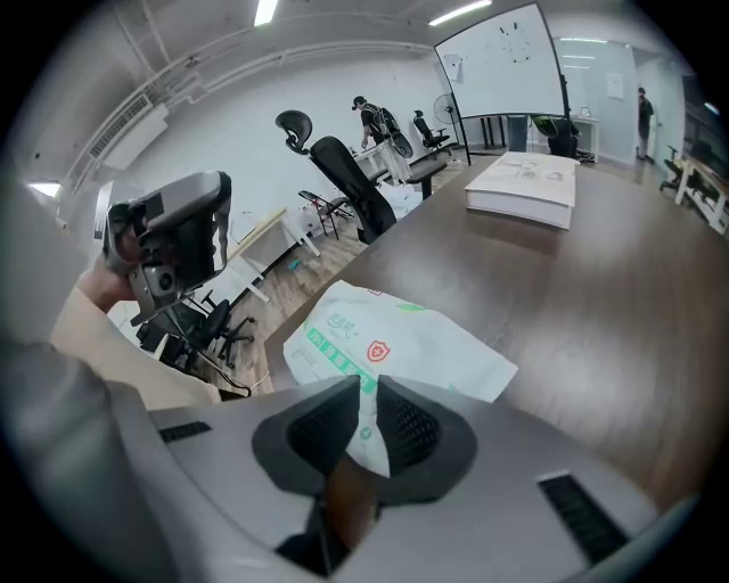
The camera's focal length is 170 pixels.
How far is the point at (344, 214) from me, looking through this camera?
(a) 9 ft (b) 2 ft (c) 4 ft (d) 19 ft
a
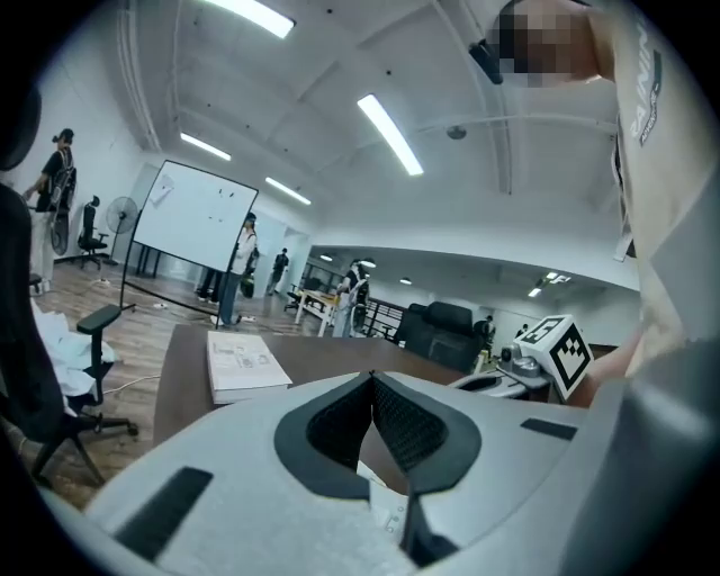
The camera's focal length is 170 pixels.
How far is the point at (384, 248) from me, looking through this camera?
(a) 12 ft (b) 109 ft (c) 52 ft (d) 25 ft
a
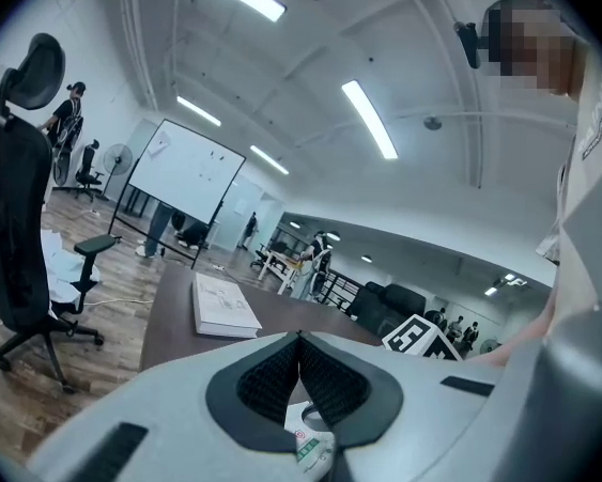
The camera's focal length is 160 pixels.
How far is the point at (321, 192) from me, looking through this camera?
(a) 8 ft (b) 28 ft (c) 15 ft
c
